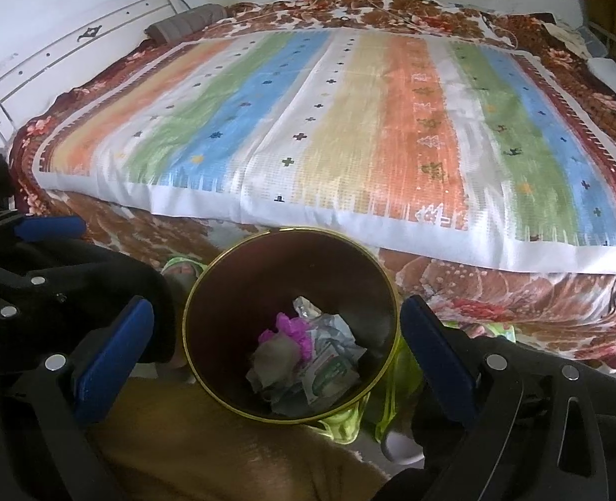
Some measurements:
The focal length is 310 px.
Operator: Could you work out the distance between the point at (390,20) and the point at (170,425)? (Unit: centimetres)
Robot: About 131.7 centimetres.
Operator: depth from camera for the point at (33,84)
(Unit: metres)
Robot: It's about 0.673 metres away.
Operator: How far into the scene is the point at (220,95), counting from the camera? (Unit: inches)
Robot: Roughly 22.4 inches from the viewpoint.
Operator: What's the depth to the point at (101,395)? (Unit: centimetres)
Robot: Roughly 6.9 centimetres.
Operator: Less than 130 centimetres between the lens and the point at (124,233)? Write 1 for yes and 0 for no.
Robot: 1
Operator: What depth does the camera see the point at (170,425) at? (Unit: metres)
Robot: Its depth is about 0.305 metres.
